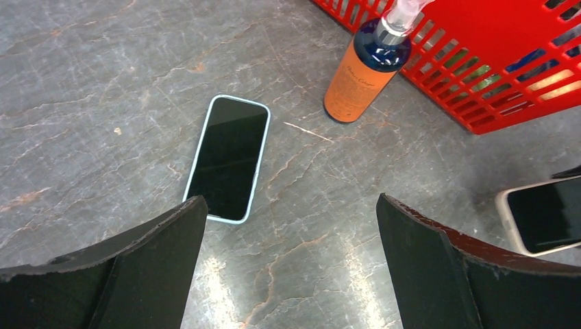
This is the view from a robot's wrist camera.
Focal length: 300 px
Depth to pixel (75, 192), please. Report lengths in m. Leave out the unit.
0.327
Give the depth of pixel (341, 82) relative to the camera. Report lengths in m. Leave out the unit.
0.323
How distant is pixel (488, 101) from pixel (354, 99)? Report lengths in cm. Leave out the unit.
16.5
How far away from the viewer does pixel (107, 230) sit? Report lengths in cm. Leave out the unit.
32.2
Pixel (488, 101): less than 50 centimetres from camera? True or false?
true
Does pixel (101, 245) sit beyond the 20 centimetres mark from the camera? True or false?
false
